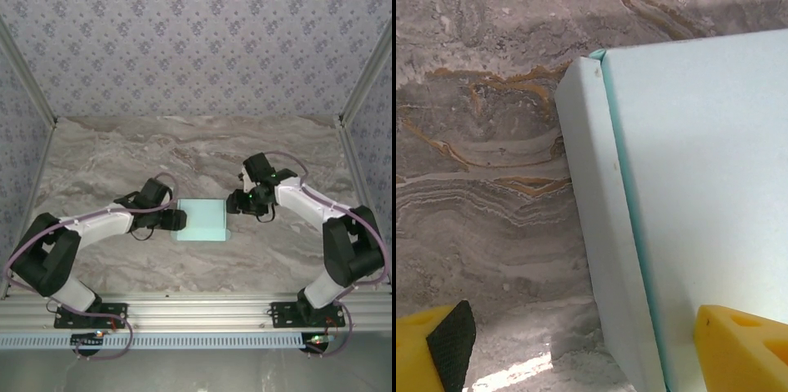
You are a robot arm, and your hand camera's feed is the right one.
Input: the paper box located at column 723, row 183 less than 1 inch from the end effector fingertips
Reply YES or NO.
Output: NO
